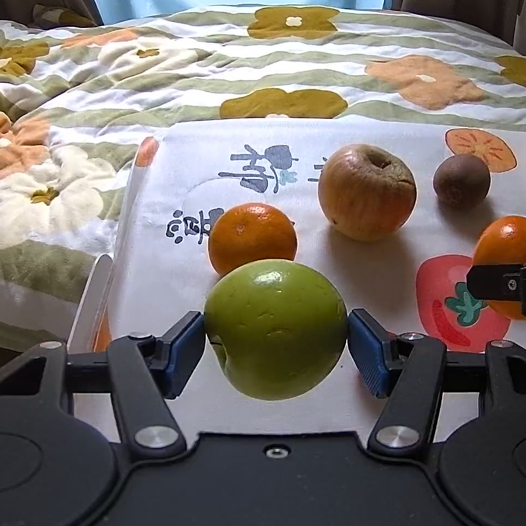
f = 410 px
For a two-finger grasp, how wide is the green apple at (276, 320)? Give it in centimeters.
Just about 5 cm.
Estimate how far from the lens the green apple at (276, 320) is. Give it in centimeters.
About 13 cm.
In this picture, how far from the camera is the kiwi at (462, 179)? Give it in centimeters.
I'd estimate 32 cm.
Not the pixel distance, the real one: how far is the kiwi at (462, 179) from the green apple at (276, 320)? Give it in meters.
Just about 0.26 m.
